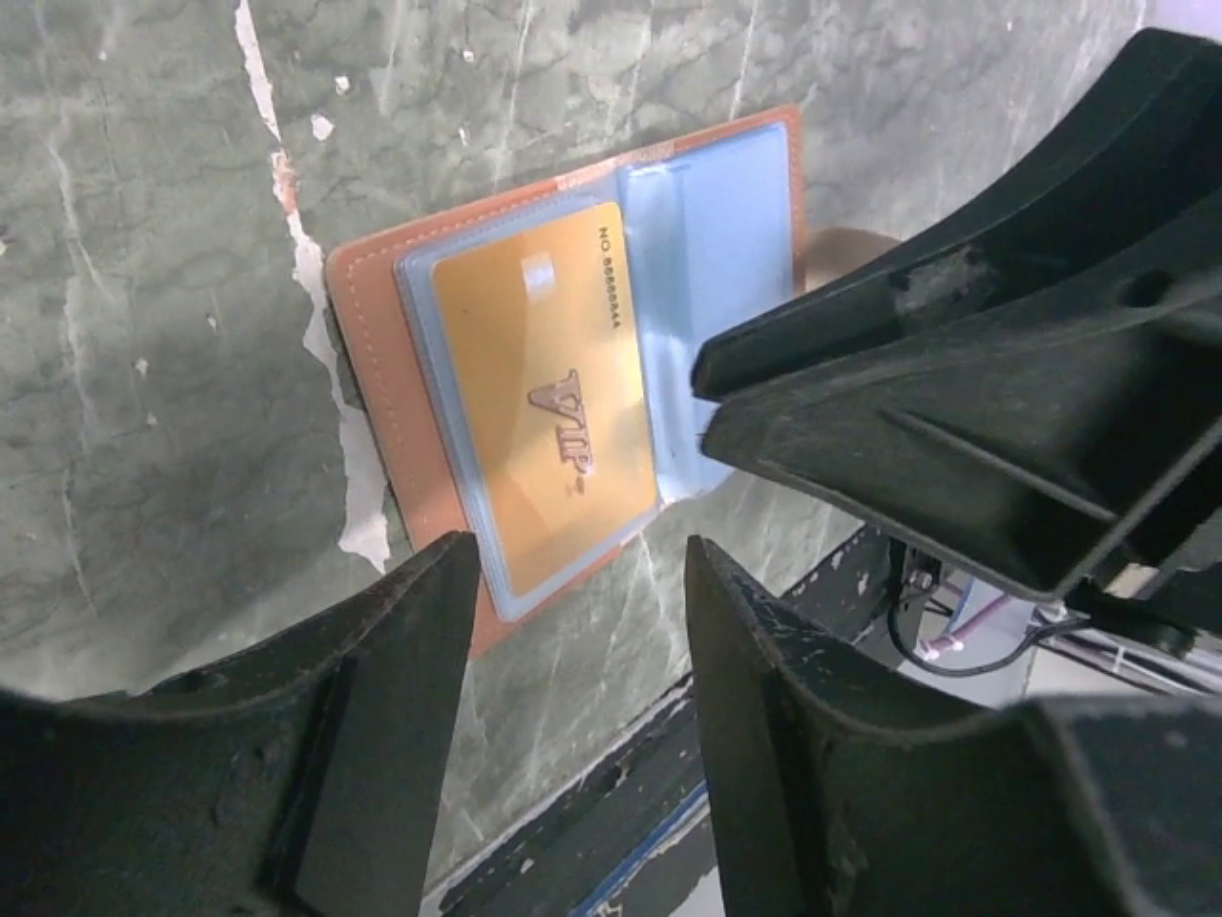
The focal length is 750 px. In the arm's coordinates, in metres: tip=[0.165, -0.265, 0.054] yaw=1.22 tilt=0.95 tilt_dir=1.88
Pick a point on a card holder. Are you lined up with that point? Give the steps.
Card holder: at (701, 218)
Going straight down, the gripper lands at: (493, 506)
Gap right in the picture ≈ 0.071 m
Gap up in the picture ≈ 0.062 m
Picture right, in the arm's axes = (cos(yaw), sin(yaw)) = (cos(1.22), sin(1.22)) = (0.344, 0.939)
Picture up, in the arm's axes = (-sin(yaw), cos(yaw)) = (-0.939, 0.344)
Move = gap right × picture right + gap up × picture up = 0.071 × (0.344, 0.939) + 0.062 × (-0.939, 0.344) = (-0.034, 0.088) m
Goal = tip + move = (0.165, -0.265) + (-0.034, 0.088) = (0.131, -0.177) m
Distance to move = √((-0.034)² + 0.088²) = 0.094 m
Lined up (within 0.02 m)? 0.094 ≥ 0.02, so no
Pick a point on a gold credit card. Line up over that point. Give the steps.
Gold credit card: at (537, 304)
Going straight down, the gripper lands at: (493, 506)
Gap right in the picture ≈ 0.014 m
Gap up in the picture ≈ 0.046 m
Picture right, in the arm's axes = (cos(yaw), sin(yaw)) = (cos(1.22), sin(1.22)) = (0.344, 0.939)
Picture up, in the arm's axes = (-sin(yaw), cos(yaw)) = (-0.939, 0.344)
Move = gap right × picture right + gap up × picture up = 0.014 × (0.344, 0.939) + 0.046 × (-0.939, 0.344) = (-0.038, 0.029) m
Goal = tip + move = (0.165, -0.265) + (-0.038, 0.029) = (0.127, -0.236) m
Distance to move = √((-0.038)² + 0.029²) = 0.048 m
Lined up already (within 0.02 m)? 0.048 ≥ 0.02, so no
